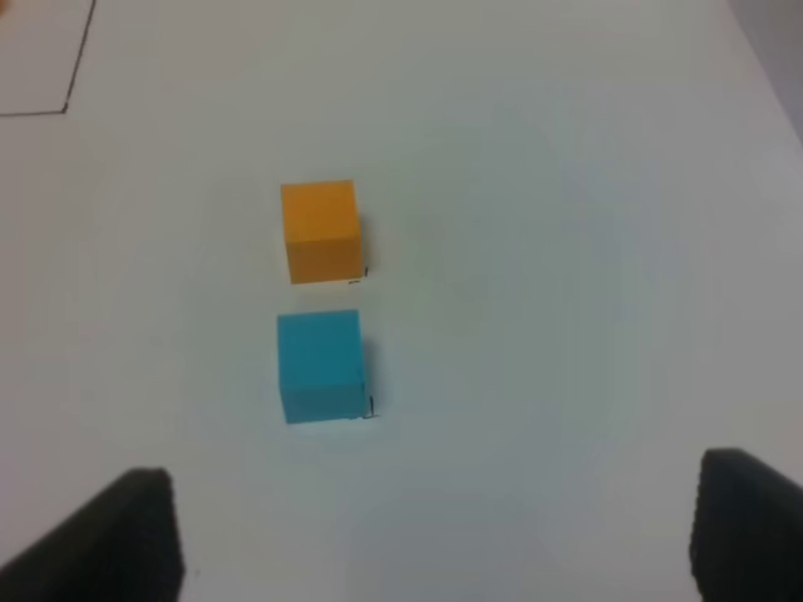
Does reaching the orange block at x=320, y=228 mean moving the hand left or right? Left.
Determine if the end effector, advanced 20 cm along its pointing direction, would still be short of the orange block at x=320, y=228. Yes.
